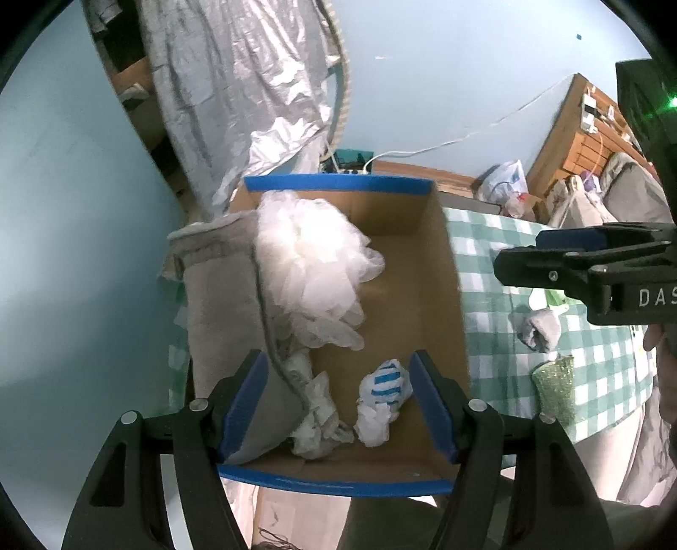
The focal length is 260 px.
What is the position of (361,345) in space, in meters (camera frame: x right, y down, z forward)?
(0.024, 0.059, 0.246)

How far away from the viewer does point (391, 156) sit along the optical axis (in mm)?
1286

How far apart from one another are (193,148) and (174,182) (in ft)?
0.49

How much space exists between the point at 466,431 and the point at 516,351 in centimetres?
29.3

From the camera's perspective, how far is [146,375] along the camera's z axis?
0.26m

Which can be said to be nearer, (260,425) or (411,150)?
(260,425)

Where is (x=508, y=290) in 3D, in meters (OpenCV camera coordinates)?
(0.247, 0.008, 0.315)

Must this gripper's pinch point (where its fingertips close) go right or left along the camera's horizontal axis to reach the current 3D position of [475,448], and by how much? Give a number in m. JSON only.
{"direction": "right", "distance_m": 0.040}

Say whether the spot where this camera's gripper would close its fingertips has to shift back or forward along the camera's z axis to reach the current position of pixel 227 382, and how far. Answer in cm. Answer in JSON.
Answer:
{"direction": "back", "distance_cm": 4.4}

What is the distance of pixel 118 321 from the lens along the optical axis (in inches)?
8.84

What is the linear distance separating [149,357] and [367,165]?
4.330ft

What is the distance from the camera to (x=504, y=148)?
1032 mm

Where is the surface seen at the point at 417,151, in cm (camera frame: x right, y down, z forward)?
(43.5, -72.2, 122.1)

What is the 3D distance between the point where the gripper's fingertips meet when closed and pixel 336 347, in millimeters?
164

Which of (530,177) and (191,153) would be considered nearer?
(191,153)

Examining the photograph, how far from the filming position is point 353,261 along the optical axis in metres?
0.22

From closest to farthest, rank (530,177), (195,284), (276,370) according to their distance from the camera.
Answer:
(195,284) → (276,370) → (530,177)

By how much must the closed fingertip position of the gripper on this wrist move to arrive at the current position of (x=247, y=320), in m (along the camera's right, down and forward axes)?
(-0.070, -0.007, 0.061)

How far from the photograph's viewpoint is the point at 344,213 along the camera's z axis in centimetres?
31.6

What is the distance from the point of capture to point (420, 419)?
9.80 inches

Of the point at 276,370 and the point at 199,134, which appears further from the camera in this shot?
the point at 199,134

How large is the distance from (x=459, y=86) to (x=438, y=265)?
1127mm

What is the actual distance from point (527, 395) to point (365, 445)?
0.736ft

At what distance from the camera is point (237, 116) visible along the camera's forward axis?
345mm

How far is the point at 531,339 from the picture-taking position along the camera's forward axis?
0.874 feet

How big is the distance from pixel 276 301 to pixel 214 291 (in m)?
0.06

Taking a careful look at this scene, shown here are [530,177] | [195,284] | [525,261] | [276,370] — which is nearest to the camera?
[525,261]
